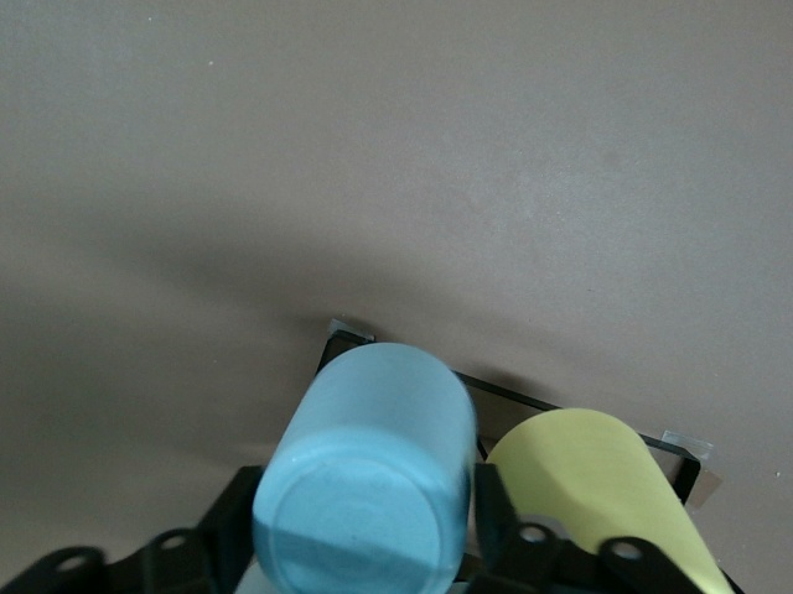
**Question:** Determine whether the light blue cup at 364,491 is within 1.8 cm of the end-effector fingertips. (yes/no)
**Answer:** no

